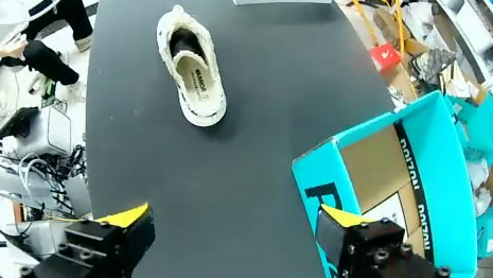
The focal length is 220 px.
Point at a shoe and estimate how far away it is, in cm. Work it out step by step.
Position in the image: (193, 65)
Edges: (169, 75), (215, 57)
Size in the image = √((215 − 169)² + (75 − 57)²) = 49 px
Real size ≈ 8.1 cm
Depth = focal length × real size ÷ size in the image = 220 × 8.1 ÷ 49 = 36.4 cm
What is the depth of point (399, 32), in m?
1.519
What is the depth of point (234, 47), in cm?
45.1
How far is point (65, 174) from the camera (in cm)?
91.1
